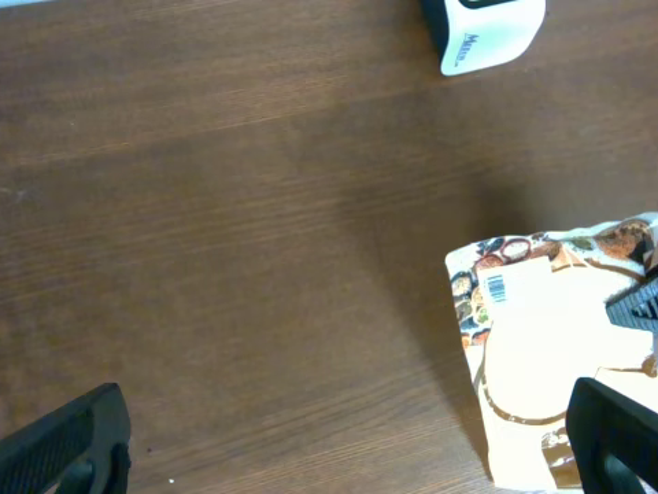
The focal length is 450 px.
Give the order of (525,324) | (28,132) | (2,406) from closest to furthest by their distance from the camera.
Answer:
(525,324) < (2,406) < (28,132)

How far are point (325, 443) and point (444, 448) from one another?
9.8 cm

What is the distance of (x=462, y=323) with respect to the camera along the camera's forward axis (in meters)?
0.305

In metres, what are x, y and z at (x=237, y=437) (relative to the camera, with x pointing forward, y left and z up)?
(0.352, 0.071, -0.149)

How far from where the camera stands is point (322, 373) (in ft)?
1.193

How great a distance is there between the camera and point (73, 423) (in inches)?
3.13

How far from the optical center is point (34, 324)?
0.358 metres

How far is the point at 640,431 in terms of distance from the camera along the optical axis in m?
0.070

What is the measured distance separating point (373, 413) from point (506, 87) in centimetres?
32.4

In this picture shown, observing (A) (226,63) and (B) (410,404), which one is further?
(A) (226,63)

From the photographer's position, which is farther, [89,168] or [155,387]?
[89,168]

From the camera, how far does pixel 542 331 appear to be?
297 millimetres

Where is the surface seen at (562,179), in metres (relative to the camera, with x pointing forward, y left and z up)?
(0.405, -0.220, 0.064)

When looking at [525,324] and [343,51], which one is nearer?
[525,324]

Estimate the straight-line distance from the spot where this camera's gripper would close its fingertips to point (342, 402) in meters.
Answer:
0.281

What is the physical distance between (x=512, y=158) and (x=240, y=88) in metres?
0.256

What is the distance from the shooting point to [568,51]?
0.429 meters

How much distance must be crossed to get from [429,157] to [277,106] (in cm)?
14.4

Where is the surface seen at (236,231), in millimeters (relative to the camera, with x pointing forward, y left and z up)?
(380, 77, 13)

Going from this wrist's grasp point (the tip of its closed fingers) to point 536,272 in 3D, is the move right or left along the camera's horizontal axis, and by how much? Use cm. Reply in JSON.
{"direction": "right", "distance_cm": 14.7}

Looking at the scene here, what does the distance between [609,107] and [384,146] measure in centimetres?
23.1

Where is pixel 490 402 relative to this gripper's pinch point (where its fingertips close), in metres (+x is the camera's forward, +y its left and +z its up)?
(0.187, -0.101, -0.067)

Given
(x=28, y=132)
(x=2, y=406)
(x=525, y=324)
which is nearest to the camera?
(x=525, y=324)

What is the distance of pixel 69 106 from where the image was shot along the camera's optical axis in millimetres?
390

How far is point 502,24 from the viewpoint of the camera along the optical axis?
366 mm

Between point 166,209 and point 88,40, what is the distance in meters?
0.170

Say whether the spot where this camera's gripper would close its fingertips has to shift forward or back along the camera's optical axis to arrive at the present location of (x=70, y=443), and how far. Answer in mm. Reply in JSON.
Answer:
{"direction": "back", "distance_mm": 17}
